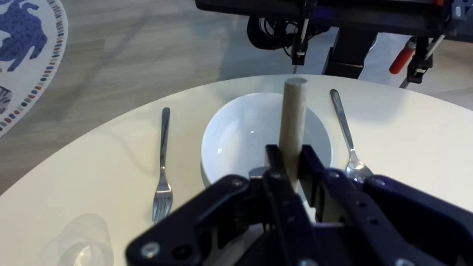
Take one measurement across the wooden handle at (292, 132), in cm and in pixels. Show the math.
Physical size ≈ 1.3 cm
Opposite edges: (280, 131), (303, 133)
Size in the image = √((303 - 280)² + (133 - 131)²) = 23 px
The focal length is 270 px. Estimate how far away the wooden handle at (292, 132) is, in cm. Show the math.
Depth = focal length × physical size / size in the image = 270 × 1.3 / 23 = 15.3 cm
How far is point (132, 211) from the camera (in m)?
0.396
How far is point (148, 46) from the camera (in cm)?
156.3
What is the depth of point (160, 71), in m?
1.473
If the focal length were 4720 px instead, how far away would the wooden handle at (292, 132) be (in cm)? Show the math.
Depth = focal length × physical size / size in the image = 4720 × 1.3 / 23 = 266.8 cm
